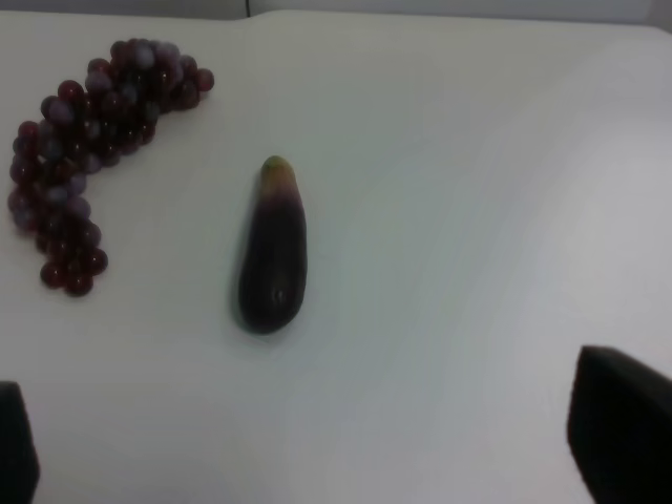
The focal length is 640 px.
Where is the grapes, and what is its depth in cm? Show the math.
Pixel: (89, 147)
Endpoints: (35, 244), (154, 41)
Size in pixels = sqrt((154 - 35)**2 + (244 - 41)**2) = 235 px
Physical size ~ 18.3 cm
Depth = focal length * physical size / size in pixels = 640 * 18.3 / 235 = 49.8 cm
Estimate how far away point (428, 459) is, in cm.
38.1
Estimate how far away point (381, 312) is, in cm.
43.8
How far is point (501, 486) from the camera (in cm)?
37.3
